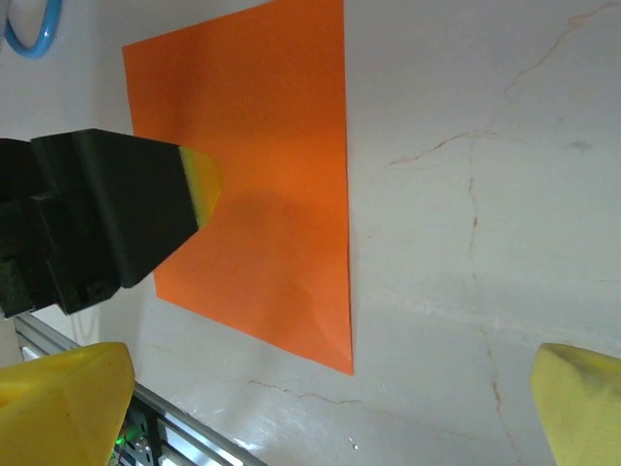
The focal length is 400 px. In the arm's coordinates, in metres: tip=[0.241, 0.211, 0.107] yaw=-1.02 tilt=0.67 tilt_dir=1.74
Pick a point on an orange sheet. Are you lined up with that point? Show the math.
Orange sheet: pixel (242, 86)
Going straight down, the gripper lands at: (467, 257)
Error right in the picture: about -0.132 m
Error up in the picture: about 0.074 m
Picture right, in the arm's axes = (cos(yaw), sin(yaw)) = (cos(-1.02), sin(-1.02)) = (0.523, -0.852)
Picture up, in the arm's axes = (-sin(yaw), cos(yaw)) = (0.852, 0.523)
Move = error right * picture right + error up * picture up = -0.132 * (0.523, -0.852) + 0.074 * (0.852, 0.523) = (-0.006, 0.151) m
Target = tip + move = (0.241, 0.211) + (-0.006, 0.151) = (0.235, 0.362) m
Distance to move = sqrt((-0.006)^2 + 0.151^2) = 0.151 m
Lined up (within 0.02 m)? 0.151 >= 0.02, so no
